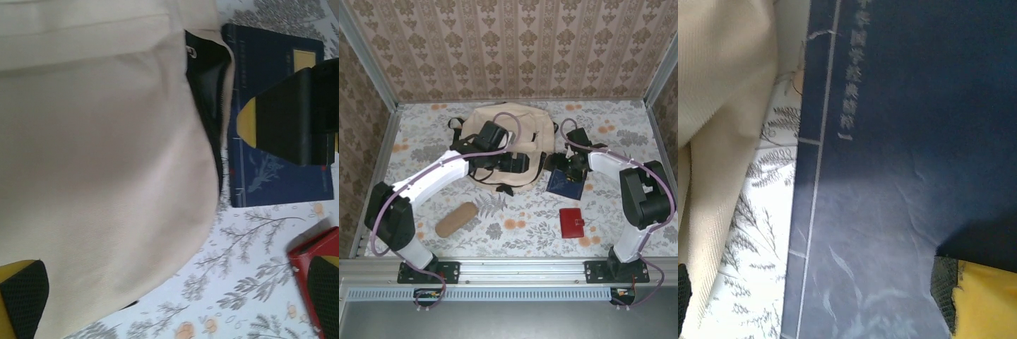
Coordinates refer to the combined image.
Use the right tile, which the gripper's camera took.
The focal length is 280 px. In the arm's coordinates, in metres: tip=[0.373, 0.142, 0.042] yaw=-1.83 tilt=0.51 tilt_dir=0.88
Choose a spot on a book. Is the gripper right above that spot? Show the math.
Book: at (913, 176)
Spot straight below the gripper: (834, 247)
Error right in the picture: about 0.028 m
Error up in the picture: about 0.032 m
Picture right, in the arm's axes = (cos(yaw), sin(yaw)) = (cos(-1.83), sin(-1.83)) = (-0.256, -0.967)
Picture up, in the arm's axes = (-sin(yaw), cos(yaw)) = (0.967, -0.256)
Move = error right * picture right + error up * picture up = 0.028 * (-0.256, -0.967) + 0.032 * (0.967, -0.256) = (0.024, -0.035) m
New position = tip + move = (0.373, 0.142) + (0.024, -0.035) = (0.397, 0.107) m
Distance to move = sqrt(0.024^2 + (-0.035)^2) = 0.042 m
Lined up (within 0.02 m)? 0.042 >= 0.02, so no
